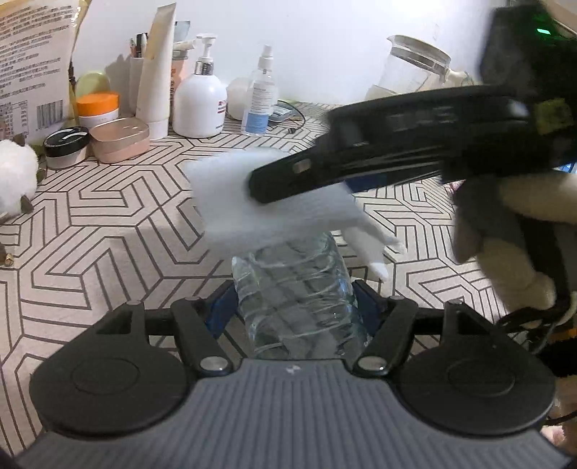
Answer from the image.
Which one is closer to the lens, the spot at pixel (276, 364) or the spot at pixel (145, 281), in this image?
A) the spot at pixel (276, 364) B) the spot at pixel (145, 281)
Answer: A
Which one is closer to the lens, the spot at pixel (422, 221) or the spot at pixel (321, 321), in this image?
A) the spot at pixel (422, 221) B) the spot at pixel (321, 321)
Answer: B
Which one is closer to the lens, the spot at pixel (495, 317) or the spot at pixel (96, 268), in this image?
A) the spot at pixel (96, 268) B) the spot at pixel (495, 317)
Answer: A
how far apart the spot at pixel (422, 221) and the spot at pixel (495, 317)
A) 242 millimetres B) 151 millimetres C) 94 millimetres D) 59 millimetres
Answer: B
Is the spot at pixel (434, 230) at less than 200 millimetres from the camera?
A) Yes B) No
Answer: B
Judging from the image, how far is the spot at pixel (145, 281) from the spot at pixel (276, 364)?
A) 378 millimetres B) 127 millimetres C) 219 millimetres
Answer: B
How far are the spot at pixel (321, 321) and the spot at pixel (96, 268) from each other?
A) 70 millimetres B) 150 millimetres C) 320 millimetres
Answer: B
